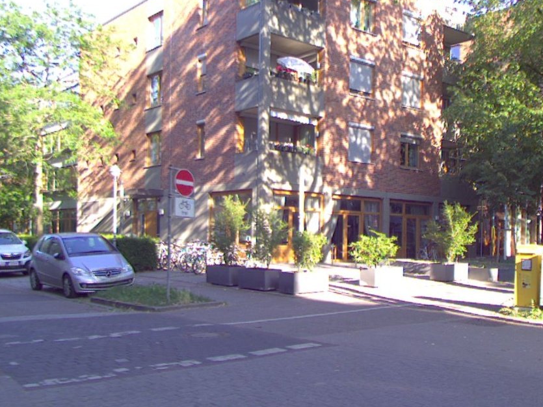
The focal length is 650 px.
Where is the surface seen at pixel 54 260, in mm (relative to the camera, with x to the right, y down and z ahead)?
(-5781, 1465, 17316)

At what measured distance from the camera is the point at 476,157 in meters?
36.5

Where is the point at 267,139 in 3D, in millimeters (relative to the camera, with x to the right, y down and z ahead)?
(-135, -2542, 27008)

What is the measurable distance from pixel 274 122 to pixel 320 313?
1832cm

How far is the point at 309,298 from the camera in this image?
15.0m

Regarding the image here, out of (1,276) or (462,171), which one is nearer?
(1,276)

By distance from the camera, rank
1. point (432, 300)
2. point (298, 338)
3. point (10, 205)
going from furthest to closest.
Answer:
point (10, 205) > point (432, 300) > point (298, 338)

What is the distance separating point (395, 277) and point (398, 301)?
4.10 m

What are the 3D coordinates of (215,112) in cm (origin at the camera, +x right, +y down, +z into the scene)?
(-250, -396, 2961)

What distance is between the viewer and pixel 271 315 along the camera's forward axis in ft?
40.7

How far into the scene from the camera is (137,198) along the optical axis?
3639 centimetres

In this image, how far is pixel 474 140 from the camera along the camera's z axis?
31.2m

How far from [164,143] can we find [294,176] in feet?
27.9

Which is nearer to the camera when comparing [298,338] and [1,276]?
[298,338]

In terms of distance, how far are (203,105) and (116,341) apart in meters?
22.3

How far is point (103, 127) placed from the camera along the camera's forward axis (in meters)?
32.5

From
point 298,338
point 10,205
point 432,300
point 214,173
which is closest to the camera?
point 298,338

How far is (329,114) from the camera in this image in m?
29.3

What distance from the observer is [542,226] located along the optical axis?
46284mm

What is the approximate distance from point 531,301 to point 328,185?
17.0 metres

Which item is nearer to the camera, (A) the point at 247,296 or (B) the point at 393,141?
(A) the point at 247,296

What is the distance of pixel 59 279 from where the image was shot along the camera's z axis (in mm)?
16963

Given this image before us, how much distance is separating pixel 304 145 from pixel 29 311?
1893 cm
